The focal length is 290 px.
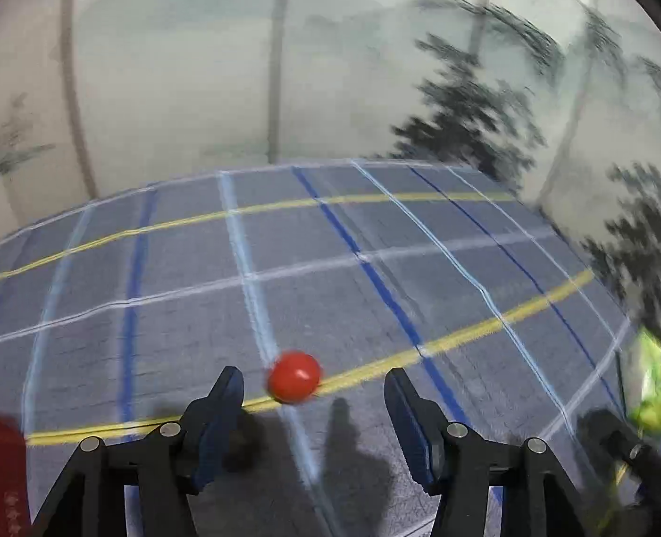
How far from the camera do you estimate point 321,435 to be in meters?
0.15

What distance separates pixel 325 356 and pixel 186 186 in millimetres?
302

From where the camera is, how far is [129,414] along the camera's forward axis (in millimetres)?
134

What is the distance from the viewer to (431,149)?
29.63 inches

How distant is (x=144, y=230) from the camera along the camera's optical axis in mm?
272

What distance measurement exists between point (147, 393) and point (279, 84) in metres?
0.69

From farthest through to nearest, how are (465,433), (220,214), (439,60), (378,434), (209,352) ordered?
(439,60), (220,214), (209,352), (378,434), (465,433)

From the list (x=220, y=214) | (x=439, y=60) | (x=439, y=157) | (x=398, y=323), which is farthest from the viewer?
(x=439, y=157)

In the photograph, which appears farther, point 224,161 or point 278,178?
point 224,161

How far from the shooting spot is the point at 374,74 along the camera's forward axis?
598 millimetres

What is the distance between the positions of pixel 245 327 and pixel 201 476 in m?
0.15

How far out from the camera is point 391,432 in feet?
0.51

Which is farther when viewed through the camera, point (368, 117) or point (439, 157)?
point (439, 157)

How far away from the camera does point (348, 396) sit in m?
0.17

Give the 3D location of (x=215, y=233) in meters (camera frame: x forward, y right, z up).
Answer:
(0.277, -0.116, 0.037)

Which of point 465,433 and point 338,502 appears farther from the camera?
point 338,502

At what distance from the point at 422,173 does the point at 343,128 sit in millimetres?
323

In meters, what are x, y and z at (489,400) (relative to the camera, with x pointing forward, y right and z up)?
(0.175, 0.119, -0.094)

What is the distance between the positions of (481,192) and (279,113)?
503 mm

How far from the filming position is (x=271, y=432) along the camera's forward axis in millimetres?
146

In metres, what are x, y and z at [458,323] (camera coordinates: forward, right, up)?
(0.228, 0.110, -0.045)

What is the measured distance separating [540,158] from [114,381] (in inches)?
46.58

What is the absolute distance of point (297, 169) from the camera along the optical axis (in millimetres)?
413
